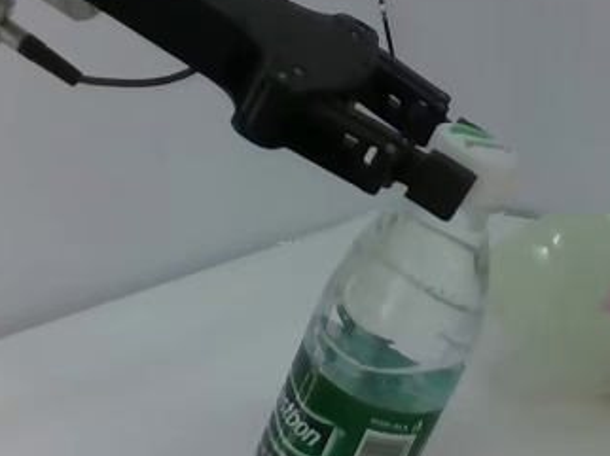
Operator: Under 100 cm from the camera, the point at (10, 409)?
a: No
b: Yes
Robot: b: Yes
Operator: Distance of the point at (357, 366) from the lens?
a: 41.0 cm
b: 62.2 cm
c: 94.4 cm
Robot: a: 41.0 cm
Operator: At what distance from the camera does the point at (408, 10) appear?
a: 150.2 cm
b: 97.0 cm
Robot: b: 97.0 cm
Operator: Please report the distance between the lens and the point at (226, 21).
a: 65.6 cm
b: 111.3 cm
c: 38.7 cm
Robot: c: 38.7 cm
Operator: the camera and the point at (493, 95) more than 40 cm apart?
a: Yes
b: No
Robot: a: Yes
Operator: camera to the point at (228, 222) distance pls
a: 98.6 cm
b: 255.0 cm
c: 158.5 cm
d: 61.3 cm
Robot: a: 98.6 cm
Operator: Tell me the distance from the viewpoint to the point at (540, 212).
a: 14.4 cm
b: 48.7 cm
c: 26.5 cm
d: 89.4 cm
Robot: d: 89.4 cm
